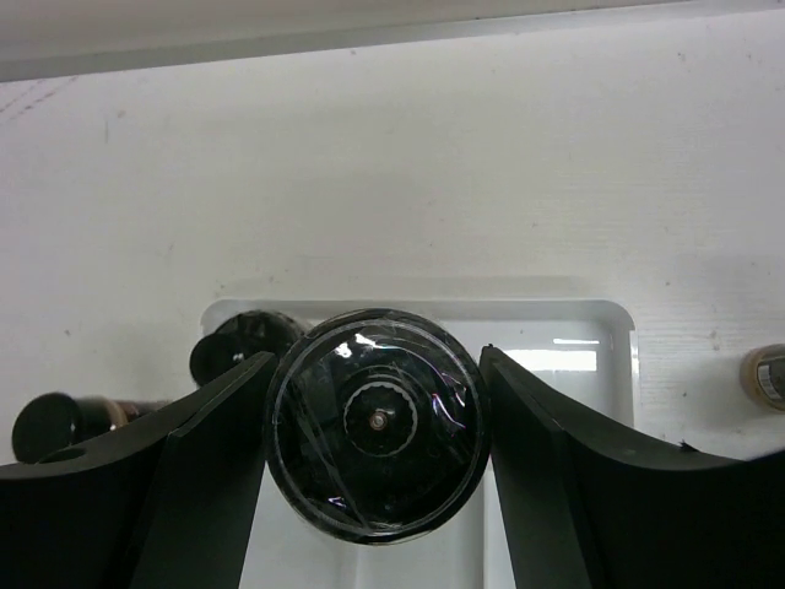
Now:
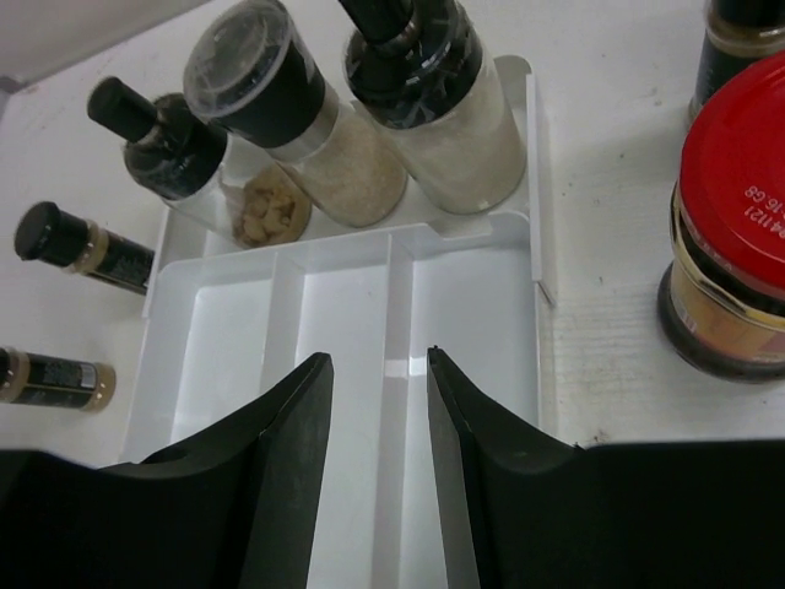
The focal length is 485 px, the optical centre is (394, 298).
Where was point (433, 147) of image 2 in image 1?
hidden
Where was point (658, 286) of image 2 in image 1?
hidden
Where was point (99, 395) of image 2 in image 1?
hidden
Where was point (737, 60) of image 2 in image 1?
out of view
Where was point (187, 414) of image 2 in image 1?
out of view
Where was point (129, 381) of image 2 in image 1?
hidden
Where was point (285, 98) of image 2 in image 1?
hidden
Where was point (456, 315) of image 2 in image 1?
hidden
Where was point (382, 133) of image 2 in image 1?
hidden
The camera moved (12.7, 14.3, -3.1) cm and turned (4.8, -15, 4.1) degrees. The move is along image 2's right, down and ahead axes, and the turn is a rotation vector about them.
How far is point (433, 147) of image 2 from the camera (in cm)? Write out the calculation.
In image 1: hidden, so can't triangulate
Estimated depth ≈ 23.0 cm
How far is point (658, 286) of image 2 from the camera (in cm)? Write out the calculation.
In image 1: hidden, so can't triangulate
Estimated depth ≈ 23.6 cm
